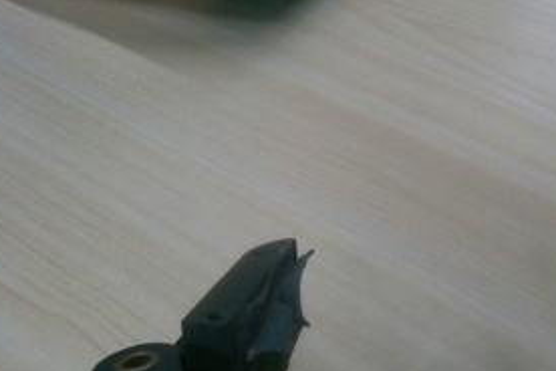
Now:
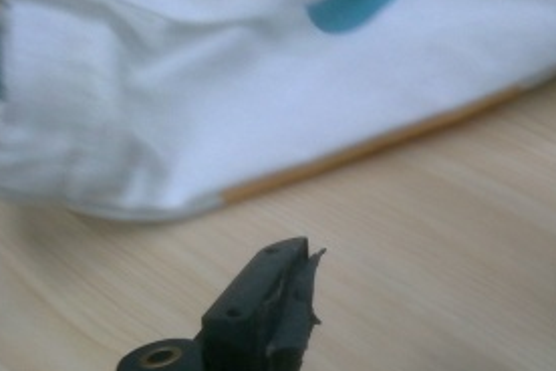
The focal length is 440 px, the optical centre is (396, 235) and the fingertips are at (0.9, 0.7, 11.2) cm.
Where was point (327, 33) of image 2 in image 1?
out of view
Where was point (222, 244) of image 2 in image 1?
[172, 202]
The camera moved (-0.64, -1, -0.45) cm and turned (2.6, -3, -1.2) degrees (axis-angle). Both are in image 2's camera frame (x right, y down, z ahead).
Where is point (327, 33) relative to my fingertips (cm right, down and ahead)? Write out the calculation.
Match in image 1: out of view, so can't triangulate
Depth by eye ≈ 20.1 cm
Right of the camera = (x − centre x) × depth ÷ focal length = (327 − 396) × 20.1 ÷ 440 = -3.2 cm
Down from the camera = (y − centre y) × depth ÷ focal length = (33 − 235) × 20.1 ÷ 440 = -9.2 cm
From the fingertips = (right, down, depth) − fingertips = (-3.2, -9.2, 20.1) − (0.9, 0.7, 11.2) = (-4.1, -9.9, 8.9) cm
Would closing now pinch that exact spot? no
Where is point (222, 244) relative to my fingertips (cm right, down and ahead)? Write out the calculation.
Match in image 1: (172, 202)
Lens distortion: small
Without the rotation = (172, 202) rotated by (-2.6, 3, 1.2) degrees = (201, 218)
Disparity in y = 218 − 244 = -26 px
Pixels from centre = 218 − 235 = -17 px
Depth = (focal length × move down − pixels from centre × move ahead) ÷ disparity = (440 × (-1) − (-17) × (-0.45)) ÷ (-26) = (-440 − 7.65) ÷ (-26) = -447.65 ÷ (-26) = 17.2 cm
Right of the camera = (x − centre x) × depth ÷ focal length = (222 − 396) × 17.2 ÷ 440 = -6.8 cm
Down from the camera = (y − centre y) × depth ÷ focal length = (244 − 235) × 17.2 ÷ 440 = 0.4 cm
From the fingertips = (right, down, depth) − fingertips = (-6.8, 0.4, 17.2) − (0.9, 0.7, 11.2) = (-7.7, -0.3, 6.0) cm
Would closing now pinch that exact spot? no
